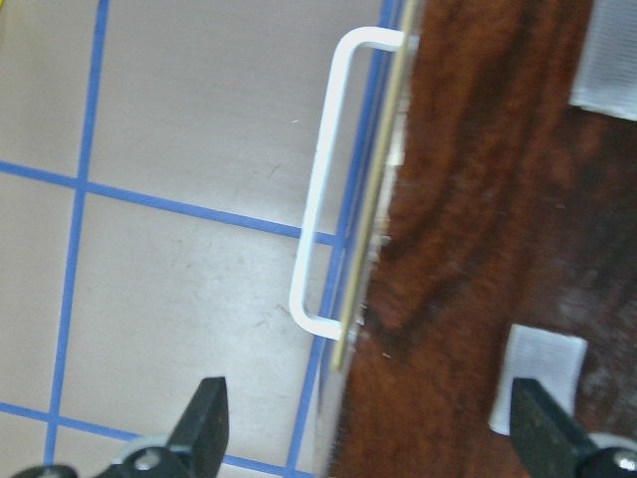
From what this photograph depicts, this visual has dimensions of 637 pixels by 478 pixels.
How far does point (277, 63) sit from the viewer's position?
396 millimetres

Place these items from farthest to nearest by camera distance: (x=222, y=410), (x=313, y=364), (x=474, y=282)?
(x=313, y=364), (x=474, y=282), (x=222, y=410)

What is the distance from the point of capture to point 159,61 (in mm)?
399

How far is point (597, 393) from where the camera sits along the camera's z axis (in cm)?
21.7

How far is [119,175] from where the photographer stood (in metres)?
0.418

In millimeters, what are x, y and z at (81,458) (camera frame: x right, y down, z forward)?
(-251, 226, 474)

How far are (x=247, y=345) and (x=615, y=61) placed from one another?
0.365 metres

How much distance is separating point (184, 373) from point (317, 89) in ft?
0.971

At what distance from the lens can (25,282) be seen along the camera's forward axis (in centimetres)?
43.8

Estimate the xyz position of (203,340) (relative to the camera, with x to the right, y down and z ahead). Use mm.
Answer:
(-118, 98, 446)

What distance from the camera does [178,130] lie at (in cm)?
40.9

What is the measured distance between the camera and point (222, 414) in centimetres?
13.2

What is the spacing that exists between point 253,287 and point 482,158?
28.3cm

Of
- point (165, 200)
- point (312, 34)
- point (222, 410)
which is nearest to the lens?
point (222, 410)

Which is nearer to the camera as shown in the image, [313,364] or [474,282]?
[474,282]

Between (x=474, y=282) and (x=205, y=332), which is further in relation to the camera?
(x=205, y=332)

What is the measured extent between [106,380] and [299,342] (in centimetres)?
19.6

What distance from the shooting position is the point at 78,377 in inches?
18.02

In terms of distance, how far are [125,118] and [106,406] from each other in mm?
282

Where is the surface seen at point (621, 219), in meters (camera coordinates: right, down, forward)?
(0.130, -0.008, 0.205)

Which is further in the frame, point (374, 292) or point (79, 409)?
point (79, 409)

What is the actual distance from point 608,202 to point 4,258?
1.590 ft

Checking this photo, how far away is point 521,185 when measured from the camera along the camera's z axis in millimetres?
203
